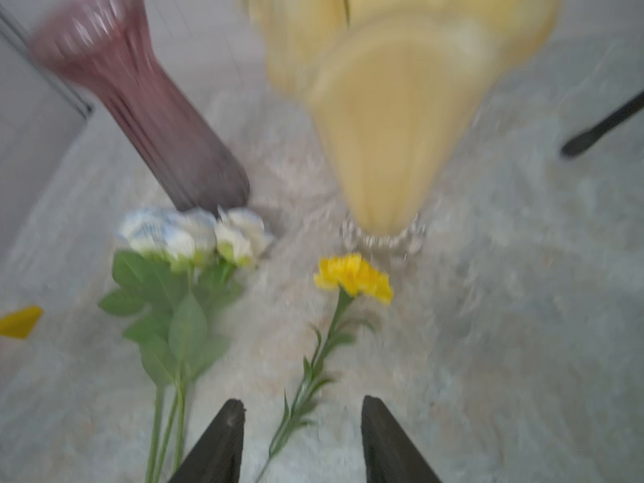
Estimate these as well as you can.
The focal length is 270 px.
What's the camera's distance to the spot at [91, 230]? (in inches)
16.8 inches
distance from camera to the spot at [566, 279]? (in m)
0.272 metres
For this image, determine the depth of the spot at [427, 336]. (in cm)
27.0 centimetres
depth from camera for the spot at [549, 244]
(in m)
0.289 metres
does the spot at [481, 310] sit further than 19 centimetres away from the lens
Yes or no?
yes
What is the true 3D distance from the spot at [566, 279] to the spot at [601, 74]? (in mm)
278 millimetres
